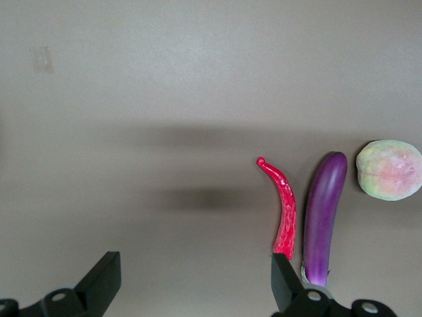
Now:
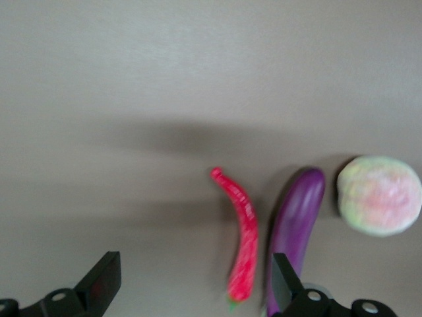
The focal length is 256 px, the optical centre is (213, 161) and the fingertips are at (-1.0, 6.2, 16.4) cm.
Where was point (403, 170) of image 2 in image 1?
[408, 149]
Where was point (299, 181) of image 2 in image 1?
[326, 163]
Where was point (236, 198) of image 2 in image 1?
[277, 180]
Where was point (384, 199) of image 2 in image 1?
[394, 172]
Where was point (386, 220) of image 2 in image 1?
[397, 188]
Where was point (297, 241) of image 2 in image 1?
[327, 210]
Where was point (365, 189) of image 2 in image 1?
[379, 166]
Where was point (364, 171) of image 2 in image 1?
[378, 152]
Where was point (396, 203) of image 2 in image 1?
[404, 174]
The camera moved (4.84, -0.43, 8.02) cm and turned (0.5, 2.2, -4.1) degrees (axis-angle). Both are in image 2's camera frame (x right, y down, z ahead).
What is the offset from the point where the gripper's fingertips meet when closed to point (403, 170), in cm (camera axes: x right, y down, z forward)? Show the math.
In image 1: (408, 149)
Lens distortion: small, but the parallax is too slight for a reliable depth
Estimated depth ≈ 23.9 cm
Right of the camera ≈ 17.9 cm
Down from the camera ≈ 0.9 cm
Offset = (right, down, depth) - fingertips = (17.9, 0.9, 23.9) - (-1.0, 6.2, 16.4) = (18.9, -5.3, 7.5) cm
Between the fingers? no
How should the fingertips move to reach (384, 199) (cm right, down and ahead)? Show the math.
In image 1: (394, 172)
Lens distortion: small
Corrected for the turn = (394, 172) rotated by (-0.5, -2.2, 4.1) degrees = (378, 186)
Parallax in y = 186 - 199 = -13 px
Pixels from centre = 186 - 161 = 25 px
Depth = (focal length · move down - pixels from centre · move ahead) / parallax = (256 · (-0.43) - 25 · 8.02) / (-13) = (-110.08 - 200.5) / (-13) = -310.58 / (-13) = 23.9 cm
Right of the camera ≈ 16.2 cm
Down from the camera ≈ 3.6 cm
Offset = (right, down, depth) - fingertips = (16.2, 3.6, 23.9) - (-1.0, 6.2, 16.4) = (17.2, -2.6, 7.5) cm
Between the fingers? no
